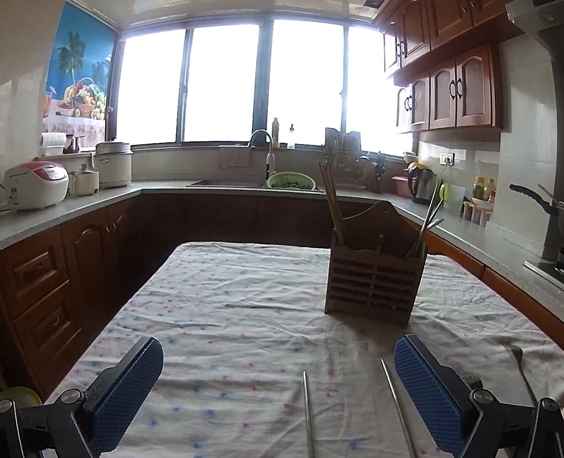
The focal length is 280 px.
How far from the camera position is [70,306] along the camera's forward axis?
0.904 metres

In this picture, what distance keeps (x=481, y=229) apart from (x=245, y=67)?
82.21 inches

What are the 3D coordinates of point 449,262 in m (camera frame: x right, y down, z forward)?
(0.489, 0.088, 0.718)

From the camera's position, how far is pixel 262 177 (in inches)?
81.46

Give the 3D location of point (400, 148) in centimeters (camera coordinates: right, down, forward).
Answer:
(101.3, -70.5, 222.2)

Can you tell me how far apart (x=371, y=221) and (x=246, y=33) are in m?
2.339

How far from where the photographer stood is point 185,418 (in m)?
0.220

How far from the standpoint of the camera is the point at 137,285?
1.542 meters

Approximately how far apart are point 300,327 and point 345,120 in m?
2.120

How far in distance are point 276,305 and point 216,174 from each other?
1.786 m

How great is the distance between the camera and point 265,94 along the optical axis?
2.135 meters

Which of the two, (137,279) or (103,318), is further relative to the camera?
(137,279)

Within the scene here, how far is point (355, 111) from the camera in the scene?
7.153 ft

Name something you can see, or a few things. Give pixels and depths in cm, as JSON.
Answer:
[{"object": "floral tablecloth", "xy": [221, 322], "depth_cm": 39.9}]

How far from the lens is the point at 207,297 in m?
0.469

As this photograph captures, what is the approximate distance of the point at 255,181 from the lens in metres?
2.055

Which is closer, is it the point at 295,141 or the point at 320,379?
the point at 320,379

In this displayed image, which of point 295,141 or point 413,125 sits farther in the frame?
point 295,141
